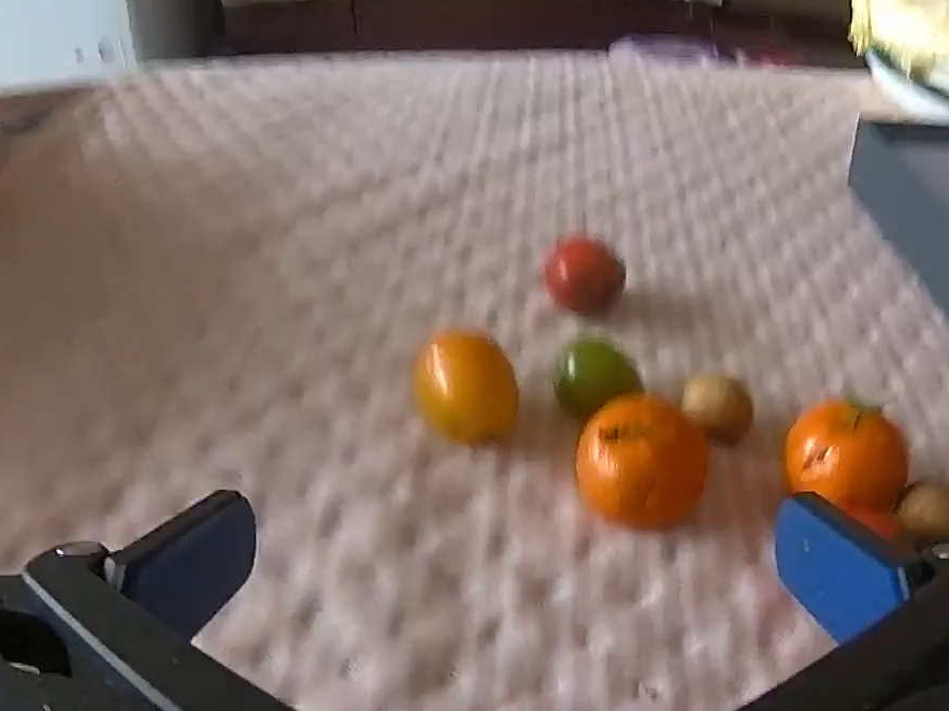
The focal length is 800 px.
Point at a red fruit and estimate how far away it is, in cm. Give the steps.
Pixel: (581, 272)
Opposite edges: (554, 247), (612, 304)
Size in the image = sqrt((612 - 554)^2 + (304 - 247)^2) = 81 px
Physical size: about 3.2 cm
Depth = focal length * physical size / size in the image = 800 * 3.2 / 81 = 31.6 cm
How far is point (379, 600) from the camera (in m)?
0.212
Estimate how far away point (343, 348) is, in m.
0.302
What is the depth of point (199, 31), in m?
1.887
